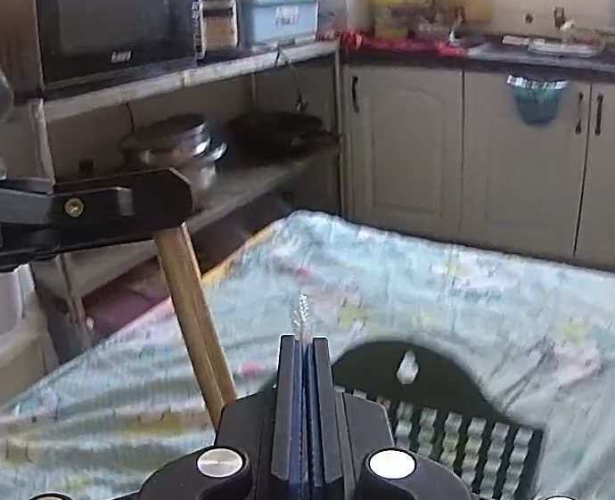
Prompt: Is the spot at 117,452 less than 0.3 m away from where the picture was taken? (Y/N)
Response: N

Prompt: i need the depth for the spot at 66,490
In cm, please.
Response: 39.0 cm

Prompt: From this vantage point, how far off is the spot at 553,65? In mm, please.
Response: 1446 mm

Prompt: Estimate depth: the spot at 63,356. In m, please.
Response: 1.095 m

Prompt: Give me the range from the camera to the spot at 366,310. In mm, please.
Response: 624 mm

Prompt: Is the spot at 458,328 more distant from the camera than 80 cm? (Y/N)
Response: N

